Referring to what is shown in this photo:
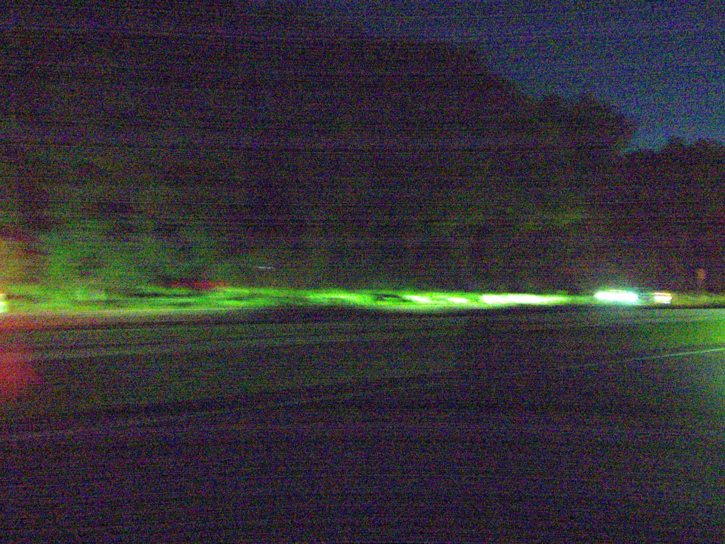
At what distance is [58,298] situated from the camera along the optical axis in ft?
60.4

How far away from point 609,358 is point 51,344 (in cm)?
868

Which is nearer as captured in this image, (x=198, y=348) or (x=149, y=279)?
(x=198, y=348)

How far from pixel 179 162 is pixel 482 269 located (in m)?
24.3

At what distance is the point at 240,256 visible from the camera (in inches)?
1097

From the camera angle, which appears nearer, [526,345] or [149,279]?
[526,345]

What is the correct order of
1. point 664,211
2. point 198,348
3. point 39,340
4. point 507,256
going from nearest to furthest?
point 39,340
point 198,348
point 507,256
point 664,211

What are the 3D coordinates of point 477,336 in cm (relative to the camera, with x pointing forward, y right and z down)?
(813, 213, 115)

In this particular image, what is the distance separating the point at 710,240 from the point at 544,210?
145 ft

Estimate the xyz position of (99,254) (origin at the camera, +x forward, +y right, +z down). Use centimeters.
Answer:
(2280, -1294, -83)

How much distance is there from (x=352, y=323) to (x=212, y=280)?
19558mm

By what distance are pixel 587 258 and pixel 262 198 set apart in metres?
28.9

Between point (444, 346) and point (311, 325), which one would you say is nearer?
point (311, 325)

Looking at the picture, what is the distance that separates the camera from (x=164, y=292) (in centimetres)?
2295

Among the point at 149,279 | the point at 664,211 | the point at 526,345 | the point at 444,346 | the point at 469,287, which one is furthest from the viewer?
the point at 664,211

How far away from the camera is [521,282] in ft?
110

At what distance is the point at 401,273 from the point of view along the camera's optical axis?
1236 inches

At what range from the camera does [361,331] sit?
6.70 meters

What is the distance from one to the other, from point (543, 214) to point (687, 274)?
33851 millimetres

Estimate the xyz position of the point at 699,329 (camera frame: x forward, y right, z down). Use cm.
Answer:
(1064, 840, 138)

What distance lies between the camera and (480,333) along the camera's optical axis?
8072mm

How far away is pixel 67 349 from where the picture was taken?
5061 mm

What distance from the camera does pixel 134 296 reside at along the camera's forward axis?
71.5ft
